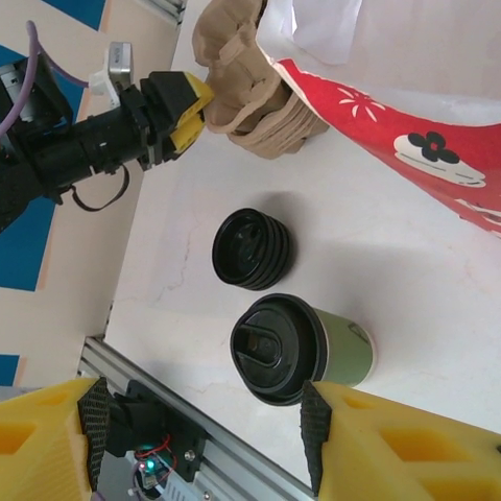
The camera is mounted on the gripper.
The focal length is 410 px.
**Does reaching the takeout coffee with the camera take a longer move than reaching the loose black lid?**
no

**If both were the same real size, which would look bigger in the photo: the loose black lid or the takeout coffee?**
the takeout coffee

